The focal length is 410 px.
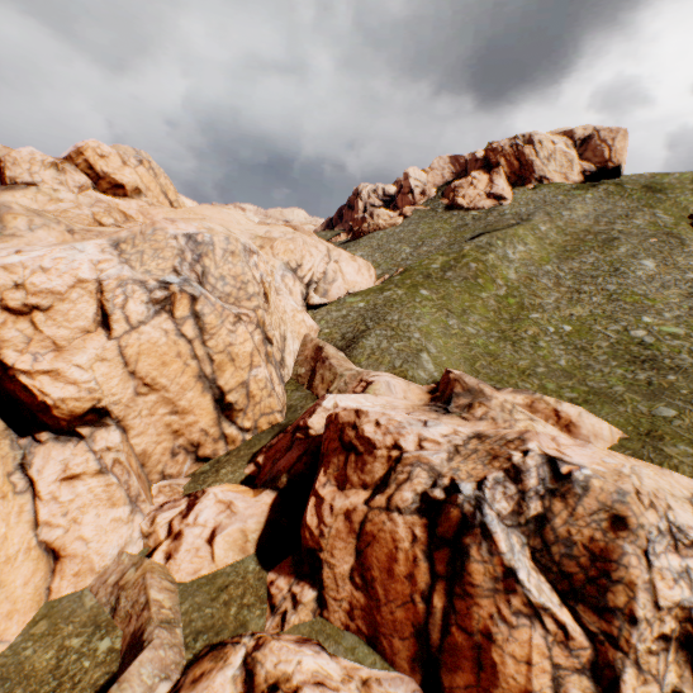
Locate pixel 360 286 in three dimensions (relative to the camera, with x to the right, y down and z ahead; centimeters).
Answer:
(169, -772, 5242)

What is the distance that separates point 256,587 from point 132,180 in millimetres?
43089

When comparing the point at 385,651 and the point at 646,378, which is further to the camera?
the point at 646,378

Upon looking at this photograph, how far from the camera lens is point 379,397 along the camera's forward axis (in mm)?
28592

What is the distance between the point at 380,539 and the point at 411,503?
1.80m

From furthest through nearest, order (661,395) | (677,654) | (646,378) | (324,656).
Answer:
(646,378) > (661,395) > (324,656) > (677,654)

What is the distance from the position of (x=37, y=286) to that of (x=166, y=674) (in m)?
18.0

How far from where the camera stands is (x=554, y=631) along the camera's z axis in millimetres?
12420

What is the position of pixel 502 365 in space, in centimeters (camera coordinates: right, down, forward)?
(1357, 164, 3619)

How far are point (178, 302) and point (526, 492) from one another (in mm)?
20248

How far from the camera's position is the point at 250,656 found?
13849 millimetres

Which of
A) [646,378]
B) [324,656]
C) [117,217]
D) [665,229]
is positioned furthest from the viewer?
[665,229]

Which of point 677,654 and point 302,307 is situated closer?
point 677,654

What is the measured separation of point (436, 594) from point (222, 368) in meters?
17.9

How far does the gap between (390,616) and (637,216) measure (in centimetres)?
7287

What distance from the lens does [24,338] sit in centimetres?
1946

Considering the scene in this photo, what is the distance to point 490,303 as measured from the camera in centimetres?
4554

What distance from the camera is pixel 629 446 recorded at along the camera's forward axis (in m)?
25.1

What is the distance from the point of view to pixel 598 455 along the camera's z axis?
53.8 feet

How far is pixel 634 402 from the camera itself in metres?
29.4

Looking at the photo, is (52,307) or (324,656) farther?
(52,307)

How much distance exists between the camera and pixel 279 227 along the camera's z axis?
4834 centimetres

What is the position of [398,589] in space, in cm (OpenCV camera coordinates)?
(184, 878, 1485)
